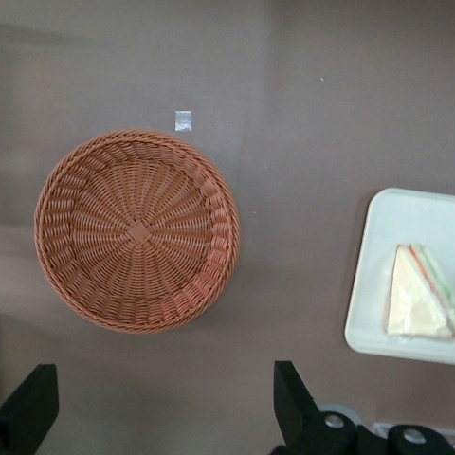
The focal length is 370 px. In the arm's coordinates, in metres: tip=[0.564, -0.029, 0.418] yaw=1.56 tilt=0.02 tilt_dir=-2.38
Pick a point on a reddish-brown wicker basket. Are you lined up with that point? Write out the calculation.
Reddish-brown wicker basket: pixel (137, 230)
Spot straight below the gripper: (185, 227)
Offset right in the image ≈ -0.073 m
Offset up in the image ≈ -0.004 m
Image right, in the arm's axes = (cos(yaw), sin(yaw)) = (cos(1.56), sin(1.56)) = (0.011, 1.000)
Image up, in the arm's axes = (-sin(yaw), cos(yaw)) = (-1.000, 0.011)
Move = offset right × image right + offset up × image up = -0.073 × (0.011, 1.000) + (-0.004) × (-1.000, 0.011) = (0.003, -0.073) m
New position = tip + move = (0.564, -0.029) + (0.003, -0.073) = (0.567, -0.102) m
Distance to move = √(0.003² + (-0.073)²) = 0.073 m
Lined up (within 0.02 m)? 0.073 ≥ 0.02, so no
